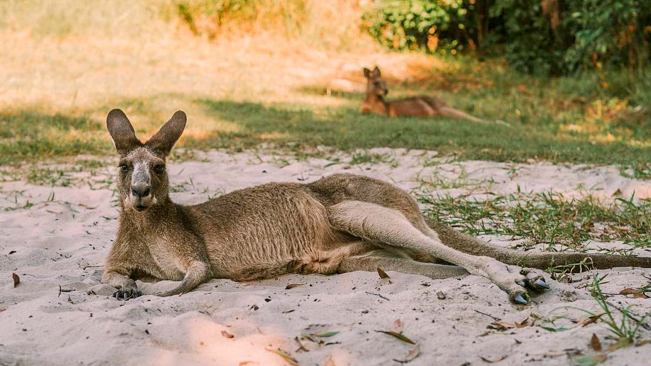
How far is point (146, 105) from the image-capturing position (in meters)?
10.6

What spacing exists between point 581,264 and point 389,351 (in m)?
1.51

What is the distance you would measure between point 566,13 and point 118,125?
1189 cm

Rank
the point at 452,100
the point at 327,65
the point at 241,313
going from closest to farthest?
the point at 241,313, the point at 452,100, the point at 327,65

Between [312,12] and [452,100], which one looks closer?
[452,100]

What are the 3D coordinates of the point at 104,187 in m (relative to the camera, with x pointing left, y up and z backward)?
(1.89, -0.04, -6.11)

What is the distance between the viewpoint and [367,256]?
4035mm

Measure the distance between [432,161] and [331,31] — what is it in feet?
33.1

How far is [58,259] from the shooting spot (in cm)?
431

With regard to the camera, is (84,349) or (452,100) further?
(452,100)

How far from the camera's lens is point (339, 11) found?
16906 millimetres

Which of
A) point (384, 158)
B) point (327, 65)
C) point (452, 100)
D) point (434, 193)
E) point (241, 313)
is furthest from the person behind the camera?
point (327, 65)

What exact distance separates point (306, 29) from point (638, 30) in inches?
283

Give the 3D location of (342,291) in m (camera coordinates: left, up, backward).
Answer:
(-0.09, -0.55, -3.62)

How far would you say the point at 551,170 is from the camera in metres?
6.57

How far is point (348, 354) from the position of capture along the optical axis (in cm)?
261

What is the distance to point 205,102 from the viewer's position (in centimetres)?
1127

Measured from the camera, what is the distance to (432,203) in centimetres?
546

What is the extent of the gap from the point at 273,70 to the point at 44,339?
12120mm

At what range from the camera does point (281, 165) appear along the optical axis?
6.94m

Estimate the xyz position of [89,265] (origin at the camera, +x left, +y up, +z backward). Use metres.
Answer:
(1.40, -0.49, -4.23)

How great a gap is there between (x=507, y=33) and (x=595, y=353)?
15.3 m
